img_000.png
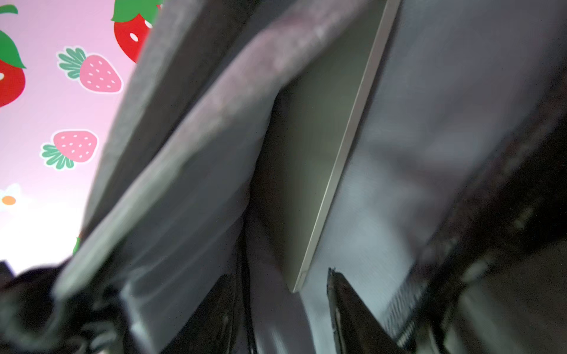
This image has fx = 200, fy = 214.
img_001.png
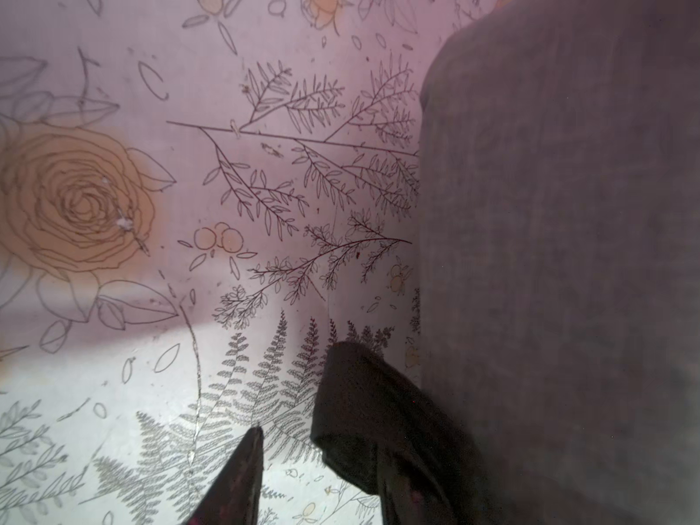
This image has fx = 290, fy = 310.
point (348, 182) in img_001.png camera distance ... 5.6 in
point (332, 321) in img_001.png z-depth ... 6.0 in
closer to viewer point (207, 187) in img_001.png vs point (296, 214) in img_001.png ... point (207, 187) in img_001.png
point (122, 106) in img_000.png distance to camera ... 1.9 in
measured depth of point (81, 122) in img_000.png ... 15.9 in
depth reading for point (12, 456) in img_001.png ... 3.2 in
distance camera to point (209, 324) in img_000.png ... 2.6 in
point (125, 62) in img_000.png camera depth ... 16.1 in
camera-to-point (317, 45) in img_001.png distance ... 4.8 in
